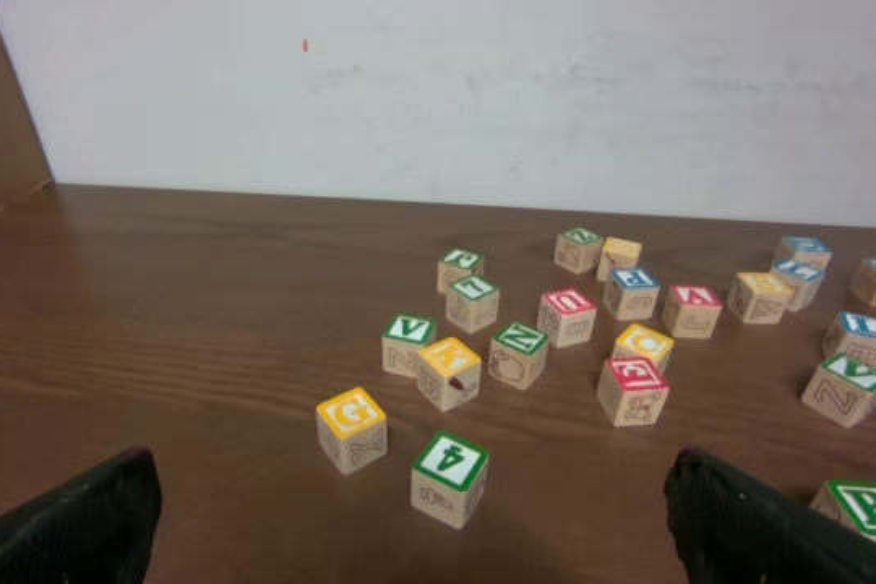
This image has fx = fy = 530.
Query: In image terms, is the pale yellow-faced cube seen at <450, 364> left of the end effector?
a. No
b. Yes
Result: a
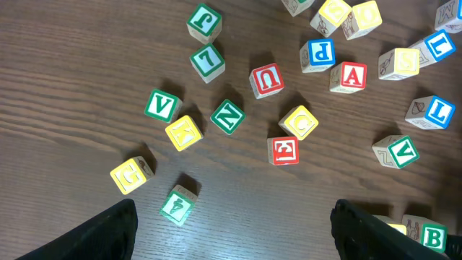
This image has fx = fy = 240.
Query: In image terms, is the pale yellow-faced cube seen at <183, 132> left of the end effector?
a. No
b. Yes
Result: b
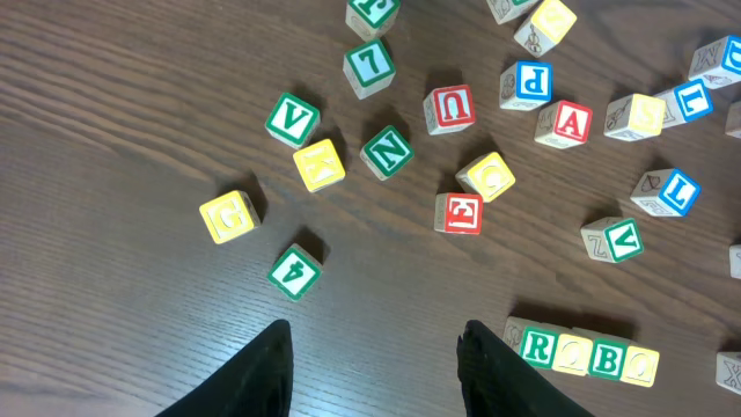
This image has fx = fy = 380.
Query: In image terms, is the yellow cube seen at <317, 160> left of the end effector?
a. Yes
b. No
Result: a
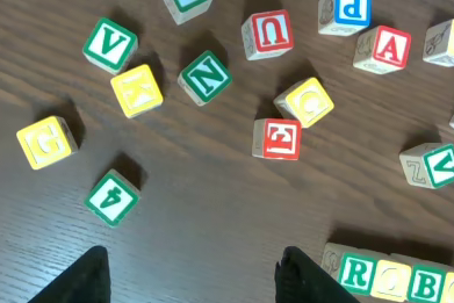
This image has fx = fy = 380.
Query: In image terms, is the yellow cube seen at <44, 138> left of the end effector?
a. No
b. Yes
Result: b
